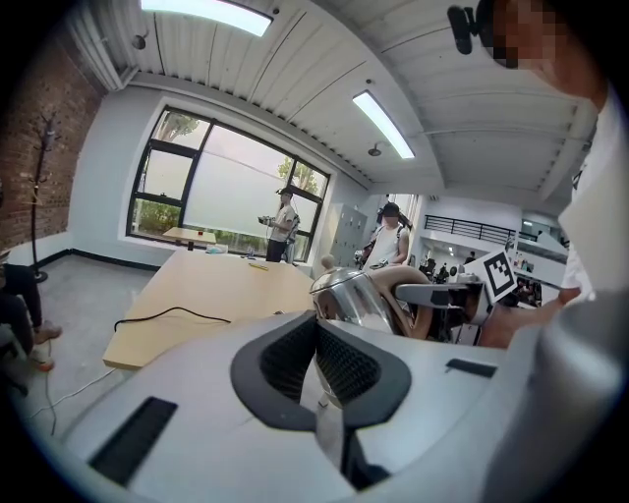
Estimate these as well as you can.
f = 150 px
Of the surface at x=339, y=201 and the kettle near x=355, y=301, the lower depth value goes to the kettle near x=355, y=301.
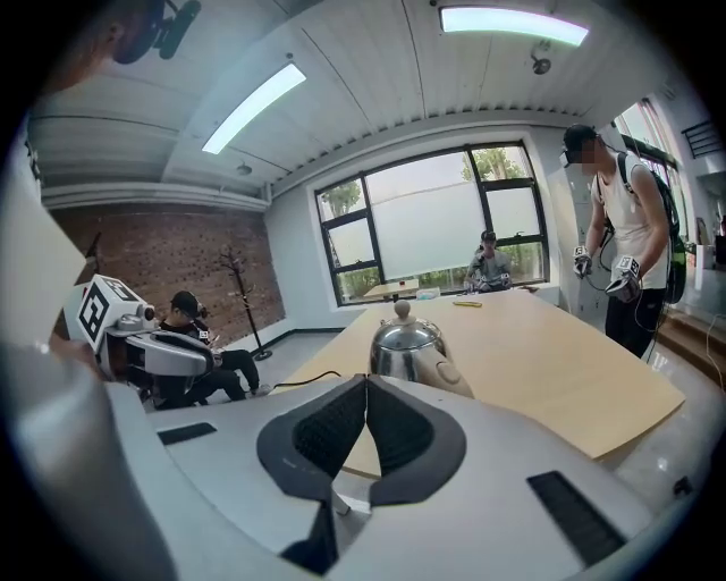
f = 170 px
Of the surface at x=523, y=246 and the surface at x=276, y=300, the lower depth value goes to the surface at x=523, y=246.
